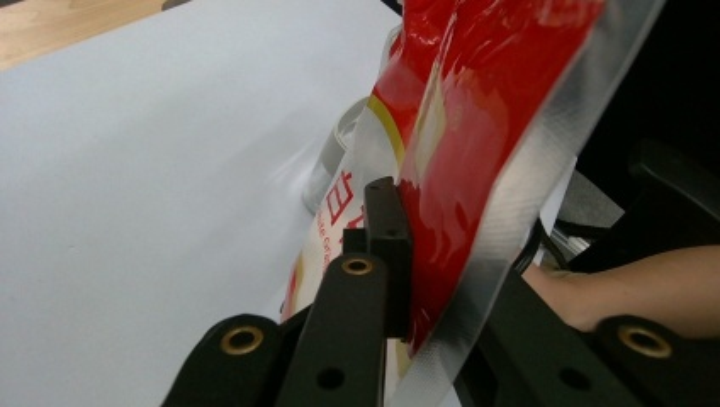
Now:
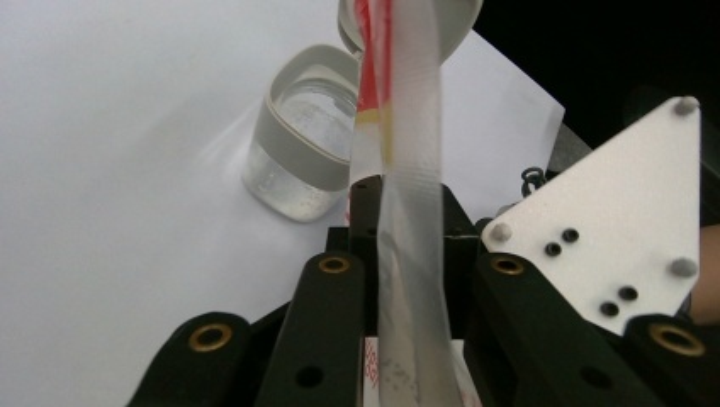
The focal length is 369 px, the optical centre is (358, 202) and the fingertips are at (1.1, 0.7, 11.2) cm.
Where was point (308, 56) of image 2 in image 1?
[363, 103]
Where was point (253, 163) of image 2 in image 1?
[314, 183]
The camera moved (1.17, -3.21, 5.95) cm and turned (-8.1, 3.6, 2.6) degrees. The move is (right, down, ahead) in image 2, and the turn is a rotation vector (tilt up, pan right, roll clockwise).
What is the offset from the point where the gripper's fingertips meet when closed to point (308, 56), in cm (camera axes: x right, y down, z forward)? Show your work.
Match in image 1: (363, 103)
Lens distortion: small
Corrected for the turn = (363, 103) rotated by (8.1, -3.6, -2.6) degrees = (333, 45)
Shift in x = 333 - 308 = 25 px
Pixels from centre = 333 - 358 = -25 px
Depth = (focal length * move right - pixels from centre * move ahead) / shift = (369 * 1.17 - (-25) * 5.95) / 25 = (431.73 - (-148.75)) / 25 = 580.48 / 25 = 23.2 cm
Right of the camera = (x - centre x) * depth / focal length = (308 - 358) * 23.2 / 369 = -3.1 cm
Down from the camera = (y - centre y) * depth / focal length = (56 - 202) * 23.2 / 369 = -9.2 cm
Offset = (right, down, depth) - fingertips = (-3.1, -9.2, 23.2) - (1.1, 0.7, 11.2) = (-4.2, -9.9, 12.0) cm
Between the fingers? no
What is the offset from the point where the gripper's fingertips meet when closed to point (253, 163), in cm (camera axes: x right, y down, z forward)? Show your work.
Match in image 1: (314, 183)
Lens distortion: small
Corrected for the turn = (314, 183) rotated by (8.1, -3.6, -2.6) degrees = (287, 132)
Shift in x = 287 - 253 = 34 px
Pixels from centre = 287 - 358 = -71 px
Depth = (focal length * move right - pixels from centre * move ahead) / shift = (369 * 1.17 - (-71) * 5.95) / 34 = (431.73 - (-422.45)) / 34 = 854.18 / 34 = 25.1 cm
Right of the camera = (x - centre x) * depth / focal length = (253 - 358) * 25.1 / 369 = -7.1 cm
Down from the camera = (y - centre y) * depth / focal length = (163 - 202) * 25.1 / 369 = -2.7 cm
Offset = (right, down, depth) - fingertips = (-7.1, -2.7, 25.1) - (1.1, 0.7, 11.2) = (-8.2, -3.4, 13.9) cm
Between the fingers? no
